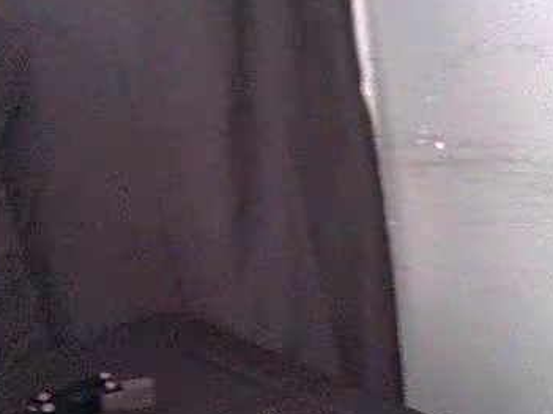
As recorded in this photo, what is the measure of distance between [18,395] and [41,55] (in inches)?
15.10

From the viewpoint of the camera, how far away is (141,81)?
75.1cm

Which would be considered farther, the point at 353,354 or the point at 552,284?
the point at 353,354

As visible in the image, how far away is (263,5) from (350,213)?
297 millimetres

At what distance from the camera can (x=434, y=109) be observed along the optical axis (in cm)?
79.1

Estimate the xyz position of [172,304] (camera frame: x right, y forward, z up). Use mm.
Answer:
(-140, 820, -131)

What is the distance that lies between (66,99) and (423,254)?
1.669ft

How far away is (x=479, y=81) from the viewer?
73.7 centimetres

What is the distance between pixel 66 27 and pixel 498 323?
64.1 centimetres

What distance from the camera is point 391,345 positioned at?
0.939m

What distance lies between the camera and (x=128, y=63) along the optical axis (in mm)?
742

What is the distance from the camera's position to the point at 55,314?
74.9cm

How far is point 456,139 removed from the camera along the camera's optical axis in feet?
2.562

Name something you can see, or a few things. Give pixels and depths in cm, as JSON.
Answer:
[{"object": "curtain", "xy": [122, 107], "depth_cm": 74.6}]

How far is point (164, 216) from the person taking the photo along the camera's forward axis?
31.42 inches

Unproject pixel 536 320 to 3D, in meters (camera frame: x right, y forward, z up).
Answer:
(0.315, 0.769, -0.139)

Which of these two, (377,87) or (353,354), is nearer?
(377,87)

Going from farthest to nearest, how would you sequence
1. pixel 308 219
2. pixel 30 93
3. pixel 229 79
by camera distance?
pixel 308 219
pixel 229 79
pixel 30 93
